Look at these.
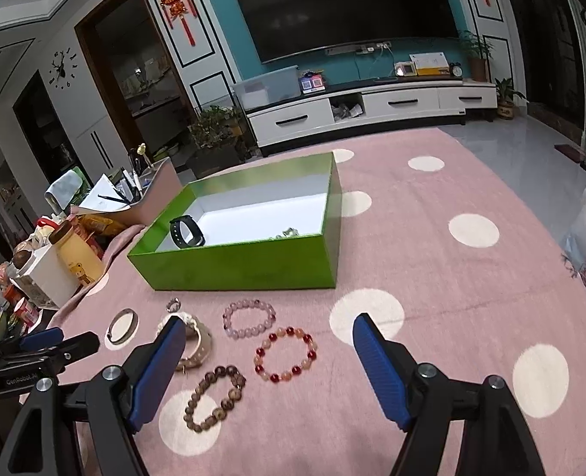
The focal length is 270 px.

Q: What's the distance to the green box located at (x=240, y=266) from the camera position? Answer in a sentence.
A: Seen from the camera, the green box located at (x=240, y=266) lies at a depth of 0.284 meters.
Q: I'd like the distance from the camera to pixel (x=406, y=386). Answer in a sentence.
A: The z-distance from the camera to pixel (x=406, y=386) is 0.069 meters.
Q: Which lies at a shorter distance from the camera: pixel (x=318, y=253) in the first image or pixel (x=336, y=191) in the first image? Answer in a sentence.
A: When pixel (x=318, y=253) in the first image and pixel (x=336, y=191) in the first image are compared by distance to the camera, the closer is pixel (x=318, y=253) in the first image.
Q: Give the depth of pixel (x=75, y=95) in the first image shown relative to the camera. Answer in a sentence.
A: From where the picture was taken, pixel (x=75, y=95) in the first image shown is about 1.826 meters away.
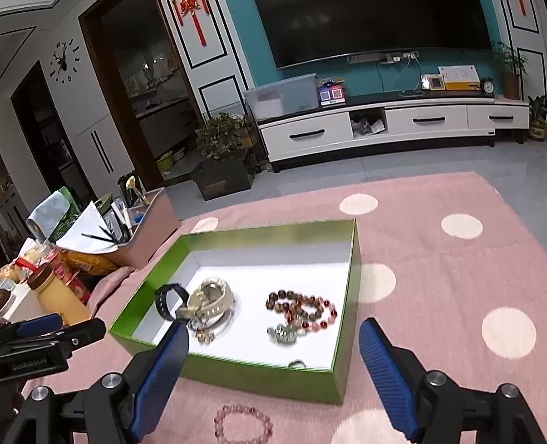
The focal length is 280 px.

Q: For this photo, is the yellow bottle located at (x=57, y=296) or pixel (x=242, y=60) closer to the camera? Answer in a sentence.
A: Weighing the yellow bottle located at (x=57, y=296) against pixel (x=242, y=60) for camera distance, the nearer is the yellow bottle located at (x=57, y=296).
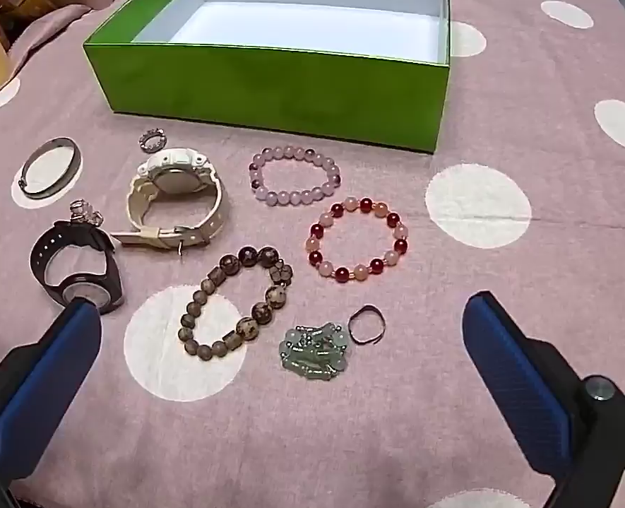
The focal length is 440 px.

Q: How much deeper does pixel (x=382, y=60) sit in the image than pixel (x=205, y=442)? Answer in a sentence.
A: Pixel (x=382, y=60) is more remote from the camera than pixel (x=205, y=442) by 0.033 meters.
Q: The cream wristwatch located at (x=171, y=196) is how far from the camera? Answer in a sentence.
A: The estimated depth of the cream wristwatch located at (x=171, y=196) from the camera is 0.287 meters.
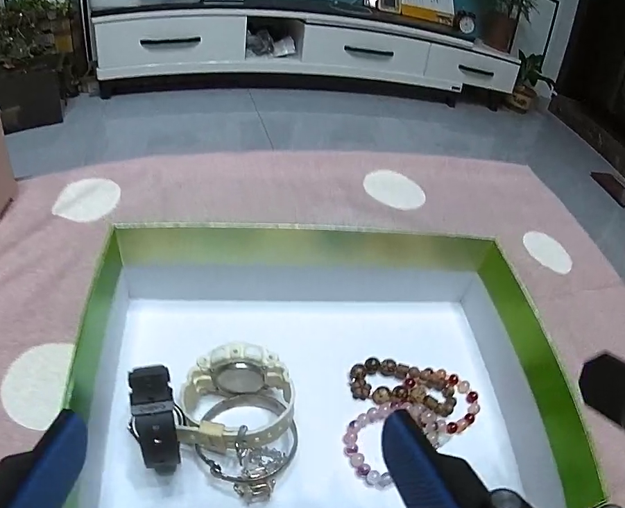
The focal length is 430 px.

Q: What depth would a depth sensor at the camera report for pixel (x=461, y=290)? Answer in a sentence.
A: The distance between the lens and pixel (x=461, y=290) is 0.340 meters.
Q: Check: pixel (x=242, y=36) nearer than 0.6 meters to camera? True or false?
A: false
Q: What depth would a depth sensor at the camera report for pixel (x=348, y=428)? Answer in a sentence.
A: Pixel (x=348, y=428) lies at roughly 0.251 meters from the camera.
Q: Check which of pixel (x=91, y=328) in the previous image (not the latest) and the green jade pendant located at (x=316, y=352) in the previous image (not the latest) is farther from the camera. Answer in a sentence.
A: In terms of distance to the camera, between pixel (x=91, y=328) in the previous image (not the latest) and the green jade pendant located at (x=316, y=352) in the previous image (not the latest) the larger belongs to the green jade pendant located at (x=316, y=352) in the previous image (not the latest).
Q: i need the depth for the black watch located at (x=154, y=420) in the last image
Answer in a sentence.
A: Along the camera's viewing axis, the black watch located at (x=154, y=420) in the last image is 0.173 meters out.
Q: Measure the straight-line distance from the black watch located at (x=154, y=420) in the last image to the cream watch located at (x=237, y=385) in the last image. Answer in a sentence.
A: The estimated distance from the cream watch located at (x=237, y=385) in the last image to the black watch located at (x=154, y=420) in the last image is 0.075 meters.
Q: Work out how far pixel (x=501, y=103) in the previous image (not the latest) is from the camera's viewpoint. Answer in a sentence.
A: The camera sees pixel (x=501, y=103) in the previous image (not the latest) at a depth of 0.319 meters.
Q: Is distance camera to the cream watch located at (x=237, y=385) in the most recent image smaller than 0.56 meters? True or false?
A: true
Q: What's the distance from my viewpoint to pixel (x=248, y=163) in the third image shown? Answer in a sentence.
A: Seen from the camera, pixel (x=248, y=163) in the third image shown lies at a depth of 0.300 meters.
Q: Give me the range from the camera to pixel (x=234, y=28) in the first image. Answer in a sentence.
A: Pixel (x=234, y=28) in the first image is at a depth of 1.588 meters.
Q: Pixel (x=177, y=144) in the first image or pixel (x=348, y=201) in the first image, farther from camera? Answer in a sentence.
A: Of pixel (x=177, y=144) in the first image and pixel (x=348, y=201) in the first image, the more distant from the viewpoint is pixel (x=177, y=144) in the first image.
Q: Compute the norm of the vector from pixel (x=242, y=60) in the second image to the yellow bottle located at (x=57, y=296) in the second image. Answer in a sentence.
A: The distance separating pixel (x=242, y=60) in the second image and the yellow bottle located at (x=57, y=296) in the second image is roughly 2.012 meters.
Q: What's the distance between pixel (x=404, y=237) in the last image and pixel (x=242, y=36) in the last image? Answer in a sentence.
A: The distance separating pixel (x=404, y=237) in the last image and pixel (x=242, y=36) in the last image is roughly 1.567 meters.
